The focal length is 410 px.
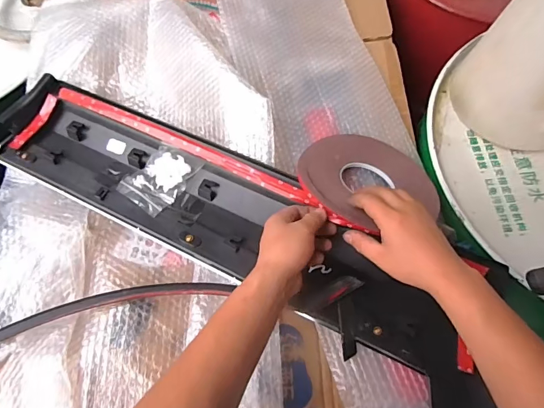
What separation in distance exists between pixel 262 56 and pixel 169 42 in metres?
0.153

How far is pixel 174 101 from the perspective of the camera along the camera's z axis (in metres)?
0.646

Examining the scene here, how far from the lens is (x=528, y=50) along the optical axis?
53.9 cm

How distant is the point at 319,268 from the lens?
0.536 m

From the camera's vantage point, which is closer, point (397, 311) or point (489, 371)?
point (489, 371)

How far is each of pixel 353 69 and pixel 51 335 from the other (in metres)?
0.604

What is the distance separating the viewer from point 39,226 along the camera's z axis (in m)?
0.537

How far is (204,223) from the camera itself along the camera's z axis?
21.76 inches

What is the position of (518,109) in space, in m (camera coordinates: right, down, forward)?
(0.349, -0.134, 0.589)

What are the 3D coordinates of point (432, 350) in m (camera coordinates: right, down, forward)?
(0.190, 0.173, 0.489)

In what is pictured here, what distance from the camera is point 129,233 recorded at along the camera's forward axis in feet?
1.905

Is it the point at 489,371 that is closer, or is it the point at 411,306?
the point at 489,371

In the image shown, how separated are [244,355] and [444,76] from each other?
55.9cm

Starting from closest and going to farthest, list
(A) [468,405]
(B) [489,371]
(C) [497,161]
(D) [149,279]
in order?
1. (B) [489,371]
2. (A) [468,405]
3. (D) [149,279]
4. (C) [497,161]

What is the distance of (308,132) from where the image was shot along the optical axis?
0.623 meters

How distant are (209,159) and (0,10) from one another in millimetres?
569

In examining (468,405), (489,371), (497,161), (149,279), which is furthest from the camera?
(497,161)

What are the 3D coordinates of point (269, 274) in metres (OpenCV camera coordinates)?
(-0.003, 0.070, 0.401)

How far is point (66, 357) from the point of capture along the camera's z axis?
48.5cm

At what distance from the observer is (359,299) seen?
506mm

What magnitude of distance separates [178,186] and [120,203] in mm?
85

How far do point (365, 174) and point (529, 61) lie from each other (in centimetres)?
25.2

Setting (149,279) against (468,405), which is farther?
(149,279)
